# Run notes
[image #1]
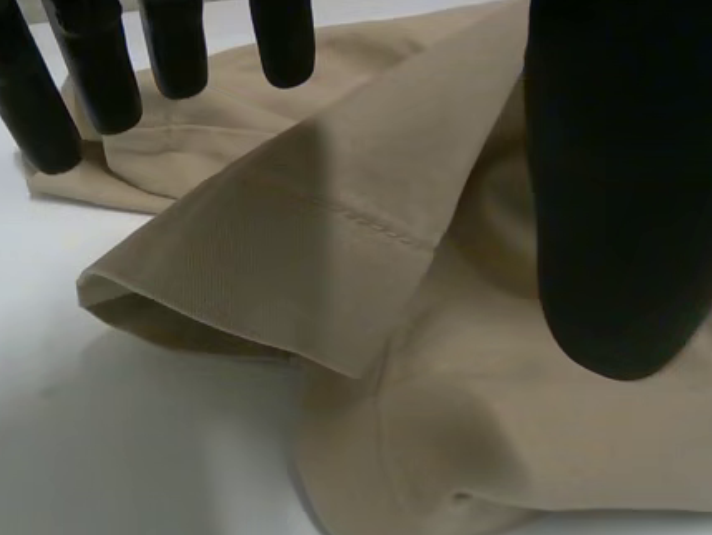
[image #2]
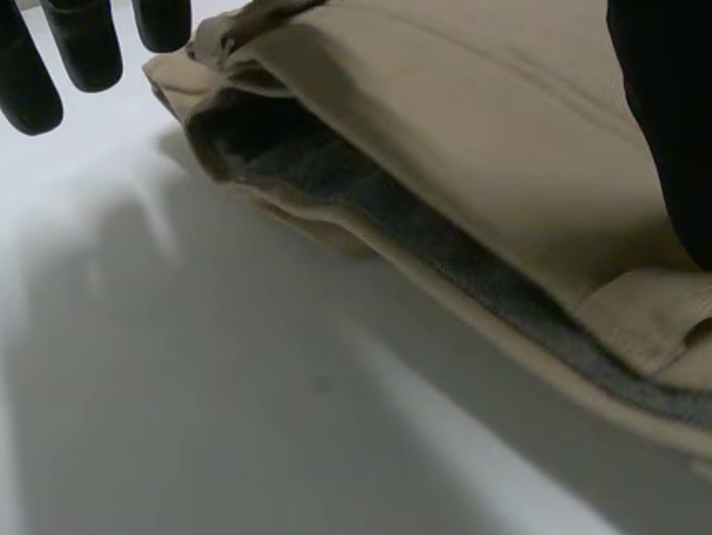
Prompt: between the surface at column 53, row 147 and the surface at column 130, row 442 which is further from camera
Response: The surface at column 53, row 147.

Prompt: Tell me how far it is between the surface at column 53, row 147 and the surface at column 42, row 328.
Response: About 15.9 centimeters.

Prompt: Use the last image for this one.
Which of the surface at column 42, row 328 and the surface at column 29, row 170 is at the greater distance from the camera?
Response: The surface at column 29, row 170.

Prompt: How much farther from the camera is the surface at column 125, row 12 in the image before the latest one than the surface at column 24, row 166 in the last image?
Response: 29.8 centimeters.

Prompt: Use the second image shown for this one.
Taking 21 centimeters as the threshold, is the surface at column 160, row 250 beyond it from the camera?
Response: Yes.

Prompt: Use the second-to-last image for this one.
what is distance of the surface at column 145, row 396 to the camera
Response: About 20.6 centimeters.

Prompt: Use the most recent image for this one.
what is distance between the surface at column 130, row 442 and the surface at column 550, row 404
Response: About 16.2 centimeters.

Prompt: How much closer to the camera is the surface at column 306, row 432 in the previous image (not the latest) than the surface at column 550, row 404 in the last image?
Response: 6.2 centimeters.

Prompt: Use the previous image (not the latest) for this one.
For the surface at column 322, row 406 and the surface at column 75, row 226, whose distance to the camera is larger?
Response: The surface at column 75, row 226.

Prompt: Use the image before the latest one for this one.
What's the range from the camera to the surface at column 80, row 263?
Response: About 26.9 centimeters.

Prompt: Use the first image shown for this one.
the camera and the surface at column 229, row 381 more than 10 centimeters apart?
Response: Yes.

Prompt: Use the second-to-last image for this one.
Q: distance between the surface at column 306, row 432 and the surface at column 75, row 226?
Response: About 17.1 centimeters.

